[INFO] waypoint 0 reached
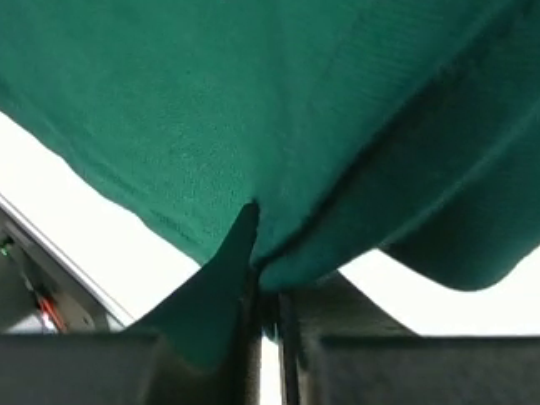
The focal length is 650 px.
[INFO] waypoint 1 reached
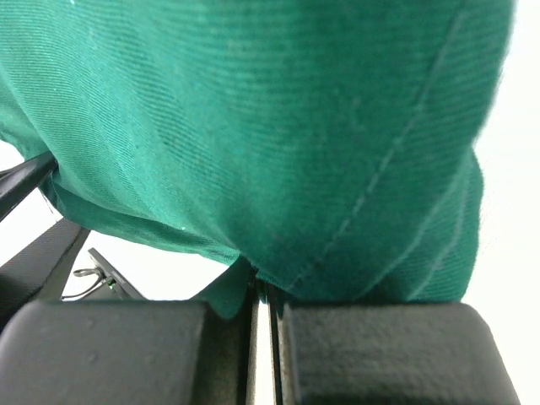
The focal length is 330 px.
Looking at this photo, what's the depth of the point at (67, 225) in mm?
Approximately 201 millimetres.
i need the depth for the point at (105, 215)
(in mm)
I'd say 190 millimetres.
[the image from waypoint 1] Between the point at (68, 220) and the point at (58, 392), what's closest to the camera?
The point at (58, 392).
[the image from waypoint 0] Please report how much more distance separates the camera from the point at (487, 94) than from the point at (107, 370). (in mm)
by 74 millimetres
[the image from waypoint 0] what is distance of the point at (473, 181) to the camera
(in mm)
It's about 120 millimetres away.
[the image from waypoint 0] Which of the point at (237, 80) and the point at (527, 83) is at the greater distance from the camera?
The more distant is the point at (237, 80).
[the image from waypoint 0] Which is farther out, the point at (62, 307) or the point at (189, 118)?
the point at (62, 307)
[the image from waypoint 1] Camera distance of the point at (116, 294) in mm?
Estimated at 441 millimetres.
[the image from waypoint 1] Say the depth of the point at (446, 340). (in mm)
Approximately 32 millimetres.
